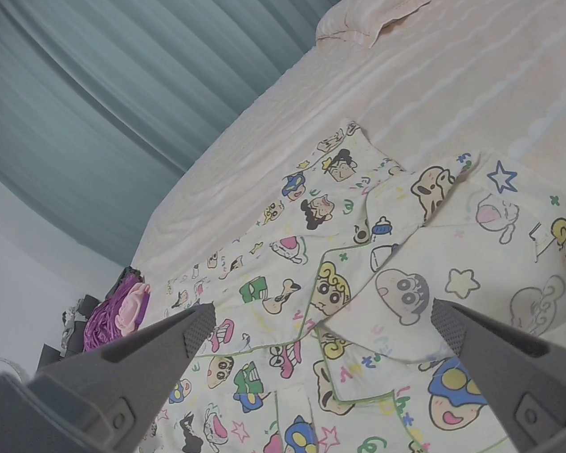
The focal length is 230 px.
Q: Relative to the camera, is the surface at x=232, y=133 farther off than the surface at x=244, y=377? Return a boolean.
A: True
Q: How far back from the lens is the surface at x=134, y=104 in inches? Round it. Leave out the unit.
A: 52
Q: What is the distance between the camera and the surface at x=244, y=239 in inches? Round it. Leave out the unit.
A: 14
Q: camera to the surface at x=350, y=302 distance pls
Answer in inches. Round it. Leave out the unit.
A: 8
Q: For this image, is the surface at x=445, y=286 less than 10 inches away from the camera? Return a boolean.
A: True
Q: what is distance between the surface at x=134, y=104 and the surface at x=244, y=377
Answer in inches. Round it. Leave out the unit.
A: 70
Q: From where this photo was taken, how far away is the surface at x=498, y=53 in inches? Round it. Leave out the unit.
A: 7
